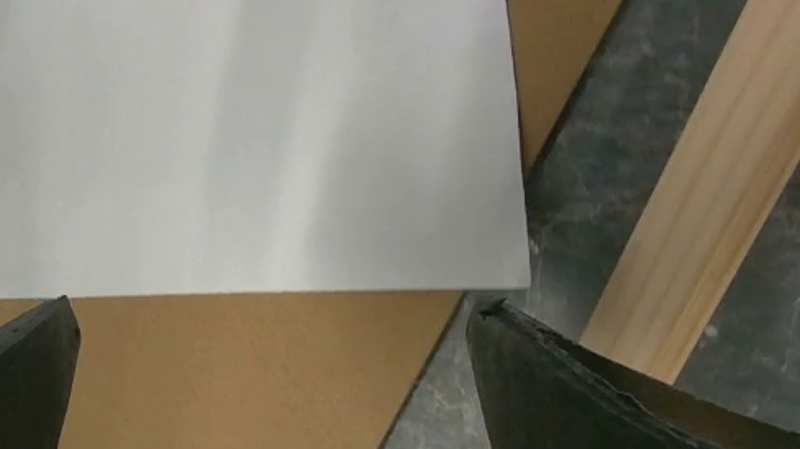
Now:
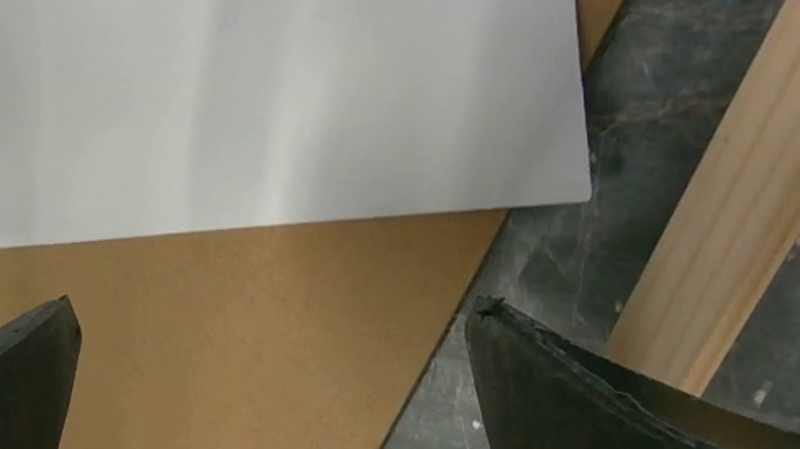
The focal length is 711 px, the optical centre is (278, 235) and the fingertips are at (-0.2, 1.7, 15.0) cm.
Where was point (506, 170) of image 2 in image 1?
[464, 254]
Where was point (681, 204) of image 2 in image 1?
[606, 291]
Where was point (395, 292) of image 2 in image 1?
[365, 359]
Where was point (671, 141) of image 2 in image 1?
[600, 240]
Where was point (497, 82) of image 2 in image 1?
[454, 178]
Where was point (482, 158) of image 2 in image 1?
[445, 242]
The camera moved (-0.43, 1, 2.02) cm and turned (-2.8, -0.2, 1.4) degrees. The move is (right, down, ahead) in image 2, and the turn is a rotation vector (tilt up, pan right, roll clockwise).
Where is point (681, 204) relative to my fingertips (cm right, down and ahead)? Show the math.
Match in image 1: (606, 291)
Lens distortion: small
Without the rotation = (606, 291) rotated by (2.8, 0.2, -1.4) degrees = (609, 248)
Shift in x = 609 − 681 = -72 px
Pixels from centre = 609 − 278 = 331 px
Depth = (focal length × move right − pixels from centre × move ahead) ÷ shift = (711 × (-0.43) − 331 × 2.02) ÷ (-72) = (-305.73 − 668.62) ÷ (-72) = -974.35 ÷ (-72) = 13.5 cm
Right of the camera = (x − centre x) × depth ÷ focal length = (681 − 278) × 13.5 ÷ 711 = 7.7 cm
Down from the camera = (y − centre y) × depth ÷ focal length = (204 − 235) × 13.5 ÷ 711 = -0.6 cm
From the fingertips = (right, down, depth) − fingertips = (7.7, -0.6, 13.5) − (-0.2, 1.7, 15.0) = (7.9, -2.3, -1.5) cm
Would closing now pinch that exact spot? no
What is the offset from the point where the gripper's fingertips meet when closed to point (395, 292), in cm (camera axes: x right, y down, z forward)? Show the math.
Match in image 1: (365, 359)
Lens distortion: small
Without the rotation = (365, 359) rotated by (2.8, 0.2, -1.4) degrees = (369, 321)
Shift in y = 321 − 292 = 29 px
Pixels from centre = 321 − 235 = 86 px
Depth = (focal length × move down − pixels from centre × move ahead) ÷ shift = (711 × 1 − 86 × 2.02) ÷ 29 = (711 − 173.72) ÷ 29 = 537.28 ÷ 29 = 18.5 cm
Right of the camera = (x − centre x) × depth ÷ focal length = (395 − 278) × 18.5 ÷ 711 = 3.0 cm
Down from the camera = (y − centre y) × depth ÷ focal length = (292 − 235) × 18.5 ÷ 711 = 1.5 cm
From the fingertips = (right, down, depth) − fingertips = (3.0, 1.5, 18.5) − (-0.2, 1.7, 15.0) = (3.2, -0.2, 3.5) cm
Would closing now pinch that exact spot? no
